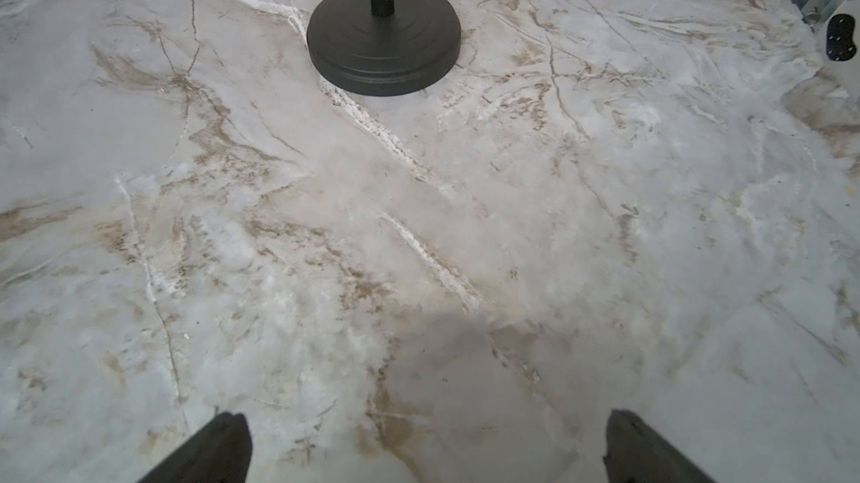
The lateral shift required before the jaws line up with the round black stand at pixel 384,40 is 3 cm to the left.
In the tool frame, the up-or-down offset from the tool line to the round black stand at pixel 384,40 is 7 cm up.
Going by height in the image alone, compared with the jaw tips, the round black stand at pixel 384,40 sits higher.
